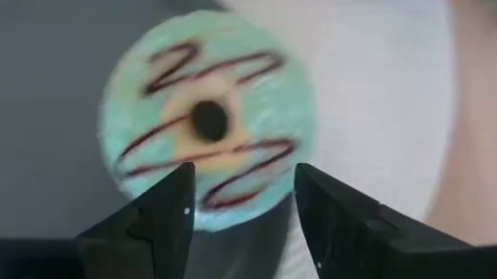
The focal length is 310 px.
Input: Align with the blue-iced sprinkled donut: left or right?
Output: left
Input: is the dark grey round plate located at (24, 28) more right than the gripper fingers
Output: no
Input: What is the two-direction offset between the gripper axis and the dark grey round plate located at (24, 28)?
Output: 0.094 m to the left and 0.051 m up
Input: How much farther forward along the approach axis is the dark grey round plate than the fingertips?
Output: approx. 0.048 m
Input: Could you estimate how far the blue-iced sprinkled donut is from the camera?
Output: approx. 0.124 m
